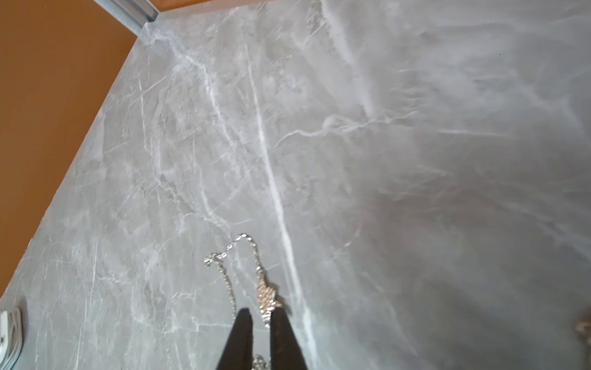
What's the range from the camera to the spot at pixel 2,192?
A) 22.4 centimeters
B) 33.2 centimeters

B

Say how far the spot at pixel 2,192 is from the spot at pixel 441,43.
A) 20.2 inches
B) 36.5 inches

A

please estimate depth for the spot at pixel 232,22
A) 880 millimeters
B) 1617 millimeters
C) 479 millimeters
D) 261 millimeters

D

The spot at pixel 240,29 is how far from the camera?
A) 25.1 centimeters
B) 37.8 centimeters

A

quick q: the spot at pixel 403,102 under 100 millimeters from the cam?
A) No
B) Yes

A

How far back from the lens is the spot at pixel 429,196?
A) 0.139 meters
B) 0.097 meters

A

